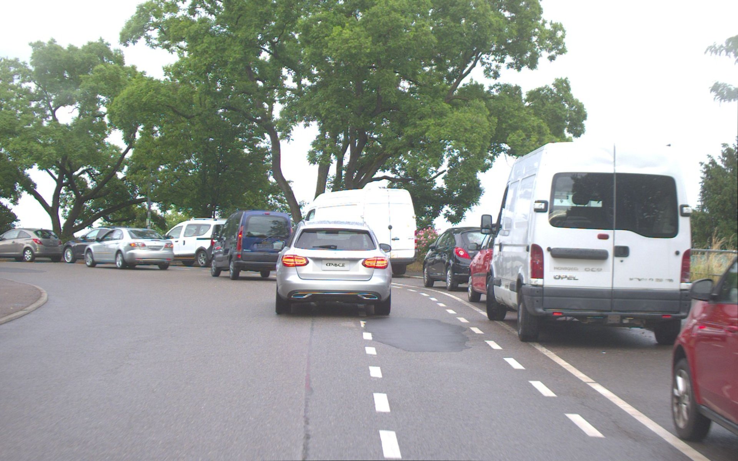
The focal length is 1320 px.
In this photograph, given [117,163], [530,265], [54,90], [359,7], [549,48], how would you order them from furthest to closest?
[117,163], [54,90], [549,48], [359,7], [530,265]

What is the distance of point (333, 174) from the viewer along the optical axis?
53211 millimetres

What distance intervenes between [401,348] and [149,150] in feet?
140

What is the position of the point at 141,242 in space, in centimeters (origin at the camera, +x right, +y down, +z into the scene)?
(-751, 55, 4398)

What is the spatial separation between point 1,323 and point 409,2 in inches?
1027

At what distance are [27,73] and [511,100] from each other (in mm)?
26851

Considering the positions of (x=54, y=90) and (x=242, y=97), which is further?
(x=54, y=90)

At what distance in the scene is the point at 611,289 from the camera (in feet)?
50.7

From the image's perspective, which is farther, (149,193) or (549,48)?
(149,193)

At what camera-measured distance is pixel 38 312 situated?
882 inches

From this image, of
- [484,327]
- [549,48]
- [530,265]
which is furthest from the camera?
[549,48]

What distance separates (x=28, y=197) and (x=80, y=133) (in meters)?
9.31

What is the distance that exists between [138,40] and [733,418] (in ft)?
151

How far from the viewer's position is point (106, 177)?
68.7m

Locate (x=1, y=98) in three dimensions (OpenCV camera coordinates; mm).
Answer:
(-16657, -5788, 60040)

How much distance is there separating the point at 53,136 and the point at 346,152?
17720 millimetres

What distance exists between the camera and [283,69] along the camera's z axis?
54.6m

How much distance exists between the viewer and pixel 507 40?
1792 inches

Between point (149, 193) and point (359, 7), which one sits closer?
point (359, 7)

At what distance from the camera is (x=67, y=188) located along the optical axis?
6646 centimetres

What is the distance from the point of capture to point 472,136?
4304cm

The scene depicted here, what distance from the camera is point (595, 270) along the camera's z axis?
15504 mm

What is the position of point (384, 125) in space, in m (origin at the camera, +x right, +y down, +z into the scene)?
(0.66, -3.64, 47.86)
